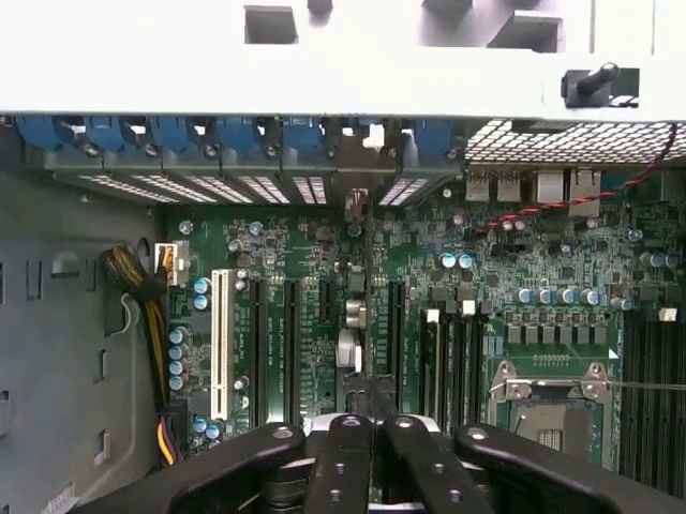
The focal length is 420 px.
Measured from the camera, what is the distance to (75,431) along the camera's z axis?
0.567ft

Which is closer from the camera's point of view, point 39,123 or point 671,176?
point 39,123

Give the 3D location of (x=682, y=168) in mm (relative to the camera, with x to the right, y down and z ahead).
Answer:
(180, -49, 220)

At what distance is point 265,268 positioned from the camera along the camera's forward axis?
248mm

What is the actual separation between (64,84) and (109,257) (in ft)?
0.322

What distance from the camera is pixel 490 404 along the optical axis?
9.84 inches

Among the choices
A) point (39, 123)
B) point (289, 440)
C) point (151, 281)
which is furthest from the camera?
point (151, 281)

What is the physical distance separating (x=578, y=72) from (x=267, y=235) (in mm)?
181

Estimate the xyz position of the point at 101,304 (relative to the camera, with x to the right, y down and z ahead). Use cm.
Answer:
(-11.0, 1.9, 19.1)

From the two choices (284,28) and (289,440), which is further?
(284,28)

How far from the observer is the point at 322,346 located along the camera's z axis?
24.9cm

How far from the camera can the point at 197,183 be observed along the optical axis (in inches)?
6.76

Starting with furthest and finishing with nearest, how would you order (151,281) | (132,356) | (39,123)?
(132,356)
(151,281)
(39,123)

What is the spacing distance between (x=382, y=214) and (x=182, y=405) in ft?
0.527

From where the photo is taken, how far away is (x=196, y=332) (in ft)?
0.804

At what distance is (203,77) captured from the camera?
9.9 centimetres

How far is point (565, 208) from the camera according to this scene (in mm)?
224

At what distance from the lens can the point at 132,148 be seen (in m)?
0.136

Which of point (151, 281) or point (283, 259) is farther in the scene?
point (283, 259)

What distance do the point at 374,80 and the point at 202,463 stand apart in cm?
9.4

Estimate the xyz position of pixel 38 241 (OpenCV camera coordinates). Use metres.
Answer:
(-0.109, -0.007, 0.149)

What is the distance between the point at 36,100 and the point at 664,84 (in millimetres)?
152

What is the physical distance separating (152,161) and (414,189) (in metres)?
0.102
